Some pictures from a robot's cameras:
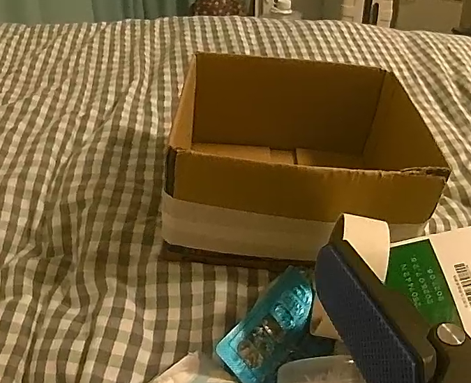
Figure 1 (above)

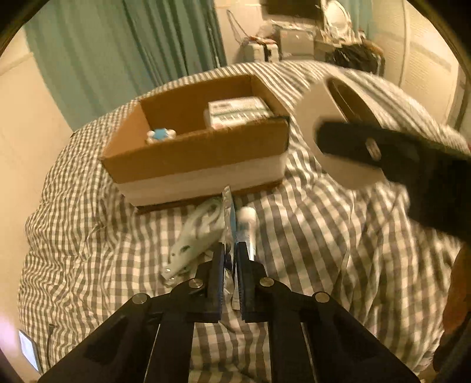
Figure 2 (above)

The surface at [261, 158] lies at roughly eight inches from the camera.
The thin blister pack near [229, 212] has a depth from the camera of five inches.
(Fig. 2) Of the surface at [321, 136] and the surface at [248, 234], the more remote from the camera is the surface at [248, 234].
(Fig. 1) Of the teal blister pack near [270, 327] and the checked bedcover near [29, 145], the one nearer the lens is the teal blister pack.
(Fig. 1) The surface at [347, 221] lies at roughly ten inches from the camera.
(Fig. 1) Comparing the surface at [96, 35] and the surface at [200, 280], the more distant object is the surface at [96, 35].
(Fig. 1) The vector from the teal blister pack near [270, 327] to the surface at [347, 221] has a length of three inches.
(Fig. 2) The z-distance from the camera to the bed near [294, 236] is seven inches.
